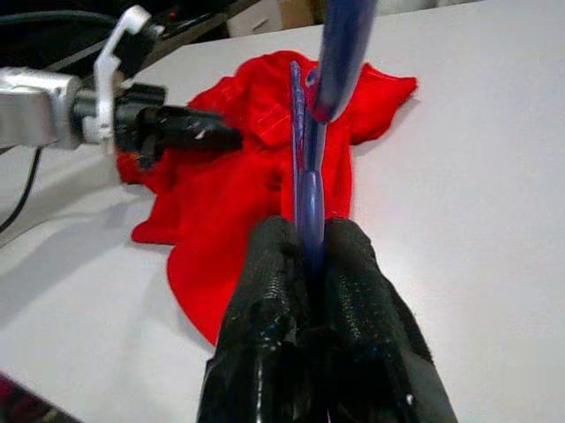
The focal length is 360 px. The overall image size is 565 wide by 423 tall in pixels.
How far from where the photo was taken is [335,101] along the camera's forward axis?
0.06m

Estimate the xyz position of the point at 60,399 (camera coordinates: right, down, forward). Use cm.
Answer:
(-12.7, 11.1, 20.5)

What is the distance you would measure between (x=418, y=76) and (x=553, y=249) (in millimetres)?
279

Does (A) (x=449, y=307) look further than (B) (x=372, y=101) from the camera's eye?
No

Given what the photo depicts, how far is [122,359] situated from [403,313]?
205mm

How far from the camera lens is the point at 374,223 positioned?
0.822 feet

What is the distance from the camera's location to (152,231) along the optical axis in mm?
298

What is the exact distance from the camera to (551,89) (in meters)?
0.33

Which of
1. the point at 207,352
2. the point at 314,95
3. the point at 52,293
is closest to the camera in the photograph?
the point at 314,95

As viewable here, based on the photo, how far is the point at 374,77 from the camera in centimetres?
38.3

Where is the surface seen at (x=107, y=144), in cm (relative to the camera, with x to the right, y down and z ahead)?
(-14.3, -5.3, 29.5)

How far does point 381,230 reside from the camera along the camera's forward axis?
244 mm

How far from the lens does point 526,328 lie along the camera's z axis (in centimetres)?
17.1

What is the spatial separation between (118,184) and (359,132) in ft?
0.85

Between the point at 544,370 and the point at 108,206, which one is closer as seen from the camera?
the point at 544,370

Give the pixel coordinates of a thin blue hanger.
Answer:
[343,52]

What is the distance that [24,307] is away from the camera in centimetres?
27.0

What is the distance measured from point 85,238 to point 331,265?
311mm
